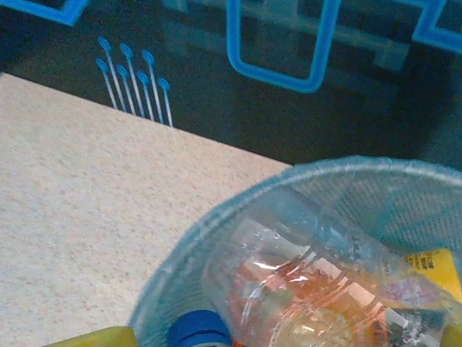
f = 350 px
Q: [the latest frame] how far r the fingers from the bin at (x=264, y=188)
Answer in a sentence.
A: The gap from the gripper tips to the bin at (x=264, y=188) is around 10.5cm.
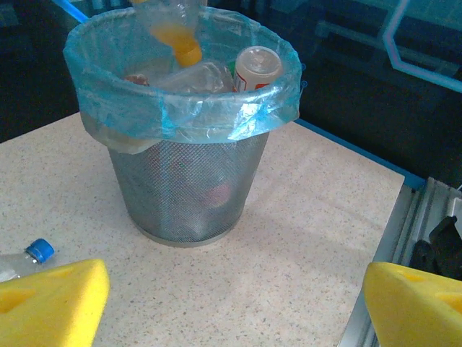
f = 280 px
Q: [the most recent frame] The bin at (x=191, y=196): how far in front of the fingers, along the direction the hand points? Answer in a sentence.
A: Measured along the approach axis, the fingertips are short of the bin at (x=191, y=196) by 23.4cm.
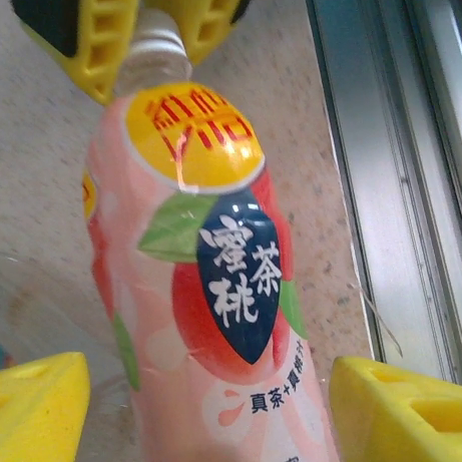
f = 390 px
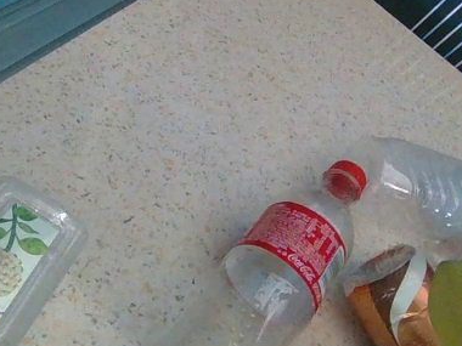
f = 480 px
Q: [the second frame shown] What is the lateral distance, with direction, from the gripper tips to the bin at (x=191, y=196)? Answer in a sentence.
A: Laterally, the bin at (x=191, y=196) lies away from the gripper tips by 5.5cm to the left.
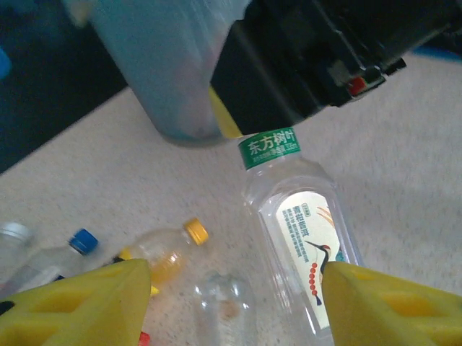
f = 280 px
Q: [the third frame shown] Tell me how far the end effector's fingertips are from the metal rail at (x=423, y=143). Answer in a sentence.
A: From the end effector fingertips to the metal rail at (x=423, y=143) it is 12.8cm.
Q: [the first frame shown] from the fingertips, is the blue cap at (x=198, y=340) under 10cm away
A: Yes
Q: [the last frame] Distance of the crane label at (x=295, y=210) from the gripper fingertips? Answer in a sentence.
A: Measured from the fingertips, the crane label at (x=295, y=210) is 8.3cm away.
